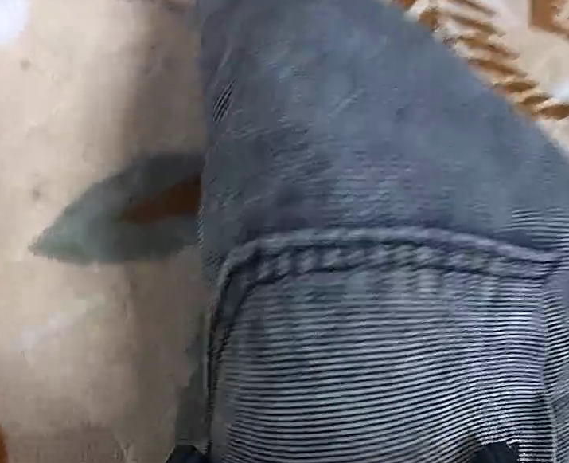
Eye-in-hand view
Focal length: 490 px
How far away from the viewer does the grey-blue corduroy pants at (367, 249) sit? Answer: 102 mm.
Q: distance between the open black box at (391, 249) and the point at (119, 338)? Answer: Can't see any open black box.
